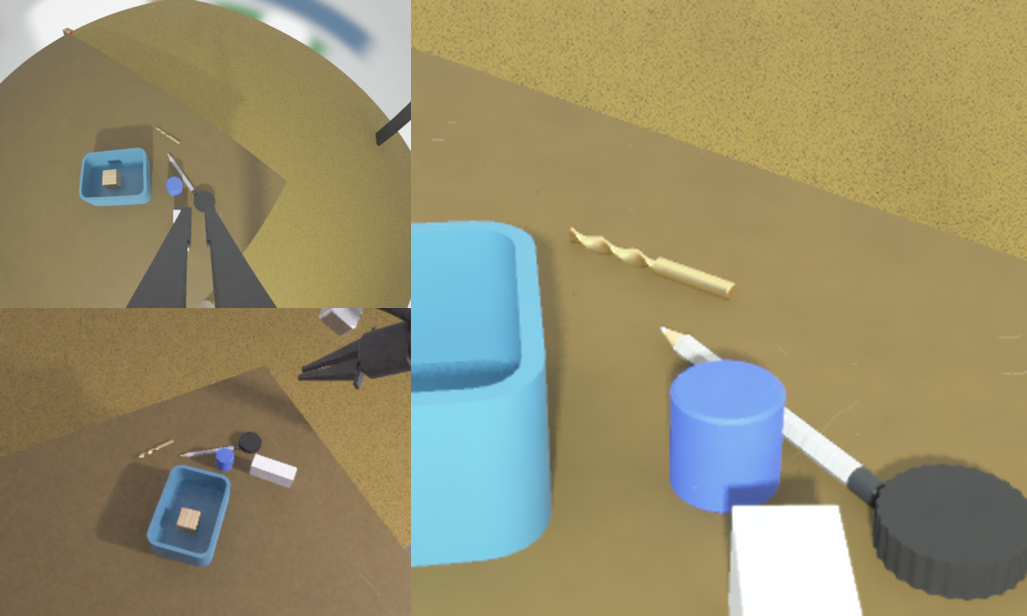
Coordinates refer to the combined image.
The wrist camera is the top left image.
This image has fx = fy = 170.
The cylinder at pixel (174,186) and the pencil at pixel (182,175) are 5.4 cm apart.
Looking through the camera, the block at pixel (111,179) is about 37.9 cm away.
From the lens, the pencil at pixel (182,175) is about 44.7 cm away.
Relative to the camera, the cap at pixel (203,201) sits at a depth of 41.7 cm.
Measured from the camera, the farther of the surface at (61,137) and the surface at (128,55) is the surface at (128,55).
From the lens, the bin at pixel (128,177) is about 42.7 cm away.
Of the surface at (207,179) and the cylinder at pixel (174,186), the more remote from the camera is the surface at (207,179).
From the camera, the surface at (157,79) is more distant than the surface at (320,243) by 57.9 cm.
